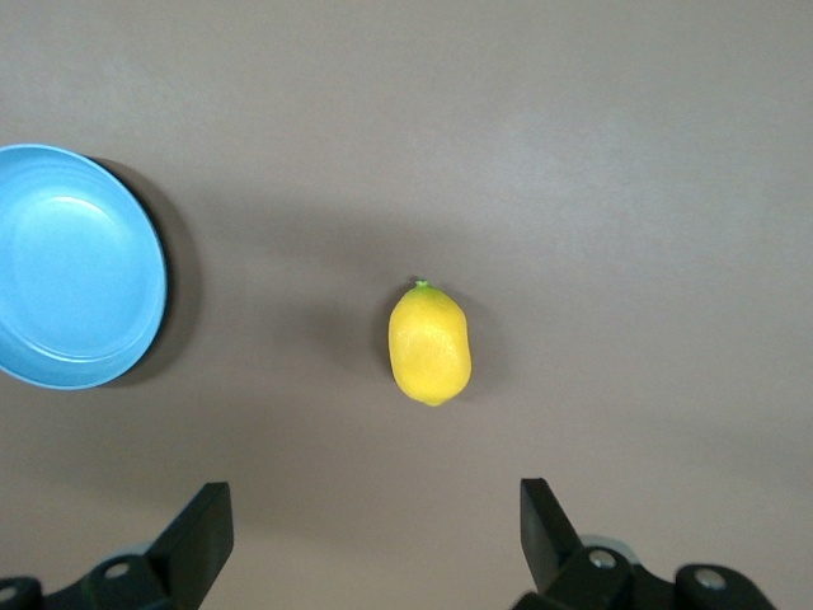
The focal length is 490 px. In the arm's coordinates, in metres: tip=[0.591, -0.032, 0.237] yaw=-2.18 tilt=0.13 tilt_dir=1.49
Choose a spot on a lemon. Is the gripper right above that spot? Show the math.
Lemon: at (431, 345)
Going straight down, the gripper lands at: (420, 349)
Gap right in the picture ≈ 0.007 m
Gap up in the picture ≈ 0.004 m
Picture right, in the arm's axes = (cos(yaw), sin(yaw)) = (cos(-2.18), sin(-2.18)) = (-0.572, -0.820)
Picture up, in the arm's axes = (-sin(yaw), cos(yaw)) = (0.820, -0.572)
Move = gap right × picture right + gap up × picture up = 0.007 × (-0.572, -0.820) + 0.004 × (0.820, -0.572) = (-0.001, -0.008) m
Goal = tip + move = (0.591, -0.032) + (-0.001, -0.008) = (0.590, -0.040) m
Length of the move = √((-0.001)² + (-0.008)²) = 0.008 m
Lined up (within 0.02 m)? 0.008 < 0.02, so yes
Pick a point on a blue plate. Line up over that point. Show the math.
Blue plate: at (70, 264)
Going straight down, the gripper lands at: (420, 349)
Gap right in the picture ≈ -0.296 m
Gap up in the picture ≈ 0.052 m
Picture right, in the arm's axes = (cos(yaw), sin(yaw)) = (cos(-2.18), sin(-2.18)) = (-0.572, -0.820)
Picture up, in the arm's axes = (-sin(yaw), cos(yaw)) = (0.820, -0.572)
Move = gap right × picture right + gap up × picture up = -0.296 × (-0.572, -0.820) + 0.052 × (0.820, -0.572) = (0.212, 0.213) m
Goal = tip + move = (0.591, -0.032) + (0.212, 0.213) = (0.803, 0.181) m
Length of the move = √(0.212² + 0.213²) = 0.301 m
Already lined up (within 0.02 m)? 0.301 ≥ 0.02, so no
